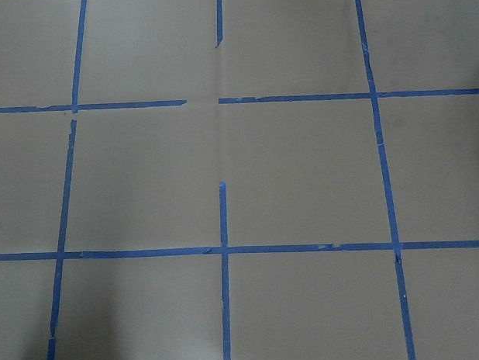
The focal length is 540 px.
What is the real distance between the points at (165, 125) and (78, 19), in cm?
26.4
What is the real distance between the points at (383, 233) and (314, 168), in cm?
13.5
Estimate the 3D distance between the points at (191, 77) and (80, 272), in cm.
35.1
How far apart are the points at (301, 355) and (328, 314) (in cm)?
6.6
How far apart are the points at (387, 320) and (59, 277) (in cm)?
46.3
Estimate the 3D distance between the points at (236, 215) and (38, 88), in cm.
39.5
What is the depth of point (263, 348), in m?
0.726
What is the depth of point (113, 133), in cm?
87.2
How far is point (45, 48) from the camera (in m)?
0.946
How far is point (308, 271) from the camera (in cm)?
76.7
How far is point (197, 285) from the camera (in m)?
0.767
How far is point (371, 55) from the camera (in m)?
0.903
